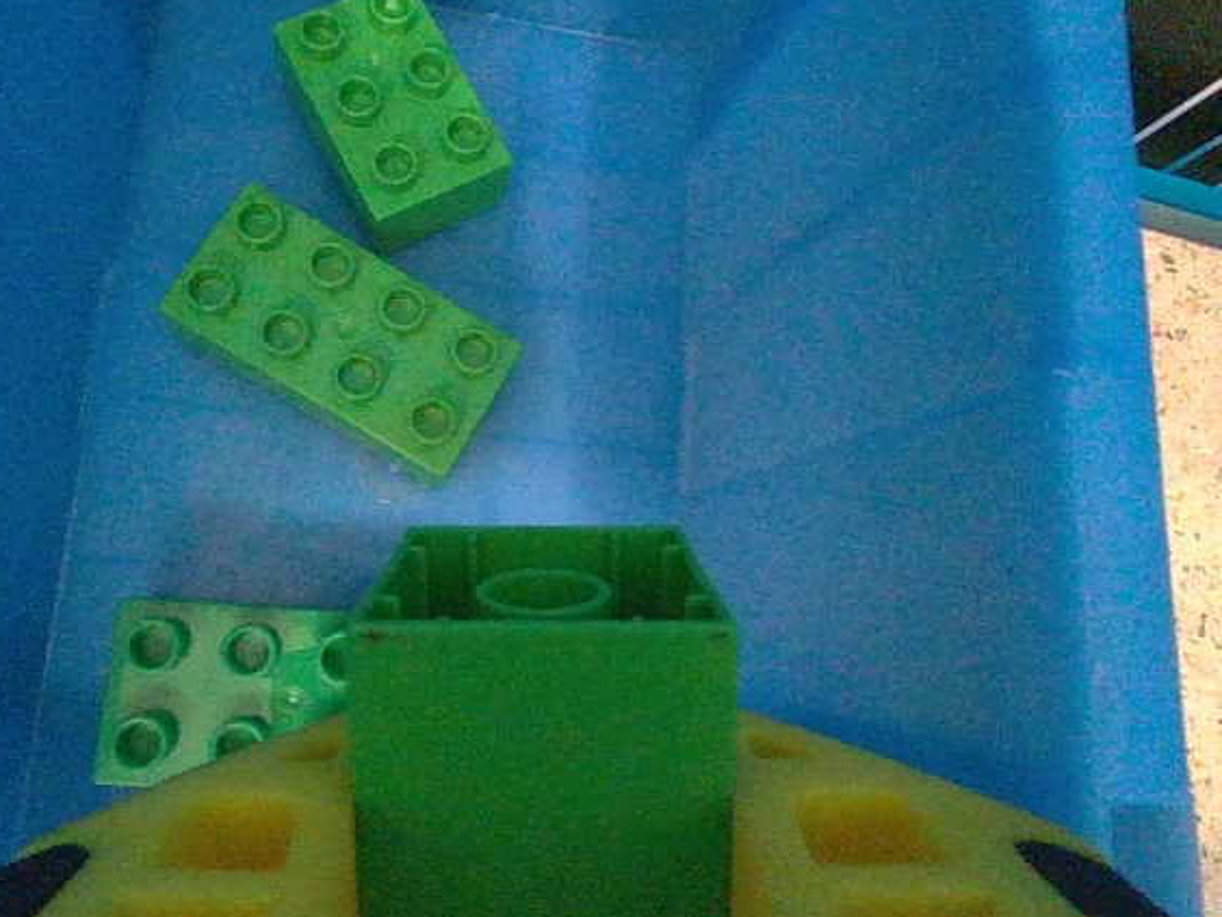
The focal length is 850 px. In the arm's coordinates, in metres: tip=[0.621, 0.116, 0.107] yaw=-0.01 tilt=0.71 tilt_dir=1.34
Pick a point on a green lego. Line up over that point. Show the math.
Green lego: at (382, 92)
Where the gripper would land: (544, 753)
Error right in the image: about -0.021 m
Error up in the image: about 0.123 m
Image right, in the arm's axes = (cos(yaw), sin(yaw)) = (cos(-0.01), sin(-0.01)) = (1.000, -0.010)
Image up, in the arm's axes = (-sin(yaw), cos(yaw)) = (0.010, 1.000)
Move = error right * image right + error up * image up = -0.021 * (1.000, -0.010) + 0.123 * (0.010, 1.000) = (-0.020, 0.123) m
Target = tip + move = (0.621, 0.116) + (-0.020, 0.123) = (0.601, 0.239) m
Distance to move = sqrt((-0.020)^2 + 0.123^2) = 0.125 m
Already lined up (within 0.02 m)? 0.125 >= 0.02, so no
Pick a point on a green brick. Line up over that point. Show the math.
Green brick: at (308, 311)
Where the gripper would land: (544, 753)
Error right in the image: about -0.034 m
Error up in the image: about 0.076 m
Image right, in the arm's axes = (cos(yaw), sin(yaw)) = (cos(-0.01), sin(-0.01)) = (1.000, -0.010)
Image up, in the arm's axes = (-sin(yaw), cos(yaw)) = (0.010, 1.000)
Move = error right * image right + error up * image up = -0.034 * (1.000, -0.010) + 0.076 * (0.010, 1.000) = (-0.033, 0.076) m
Target = tip + move = (0.621, 0.116) + (-0.033, 0.076) = (0.588, 0.192) m
Distance to move = sqrt((-0.033)^2 + 0.076^2) = 0.083 m
Already lined up (within 0.02 m)? 0.083 >= 0.02, so no
